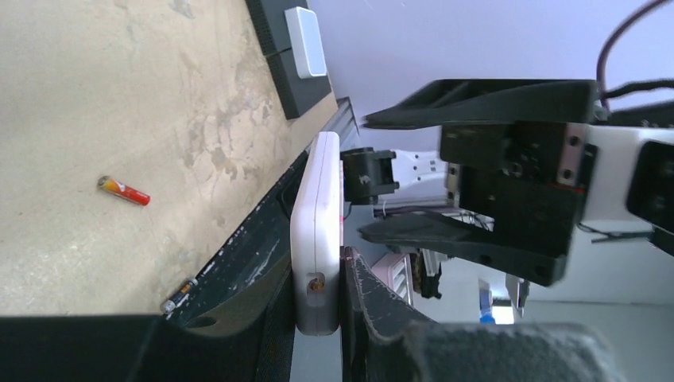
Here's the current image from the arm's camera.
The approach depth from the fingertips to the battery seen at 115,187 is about 11.1 centimetres.
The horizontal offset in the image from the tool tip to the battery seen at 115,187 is 18.0 centimetres to the left.
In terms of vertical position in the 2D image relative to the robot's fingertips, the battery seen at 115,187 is further up.
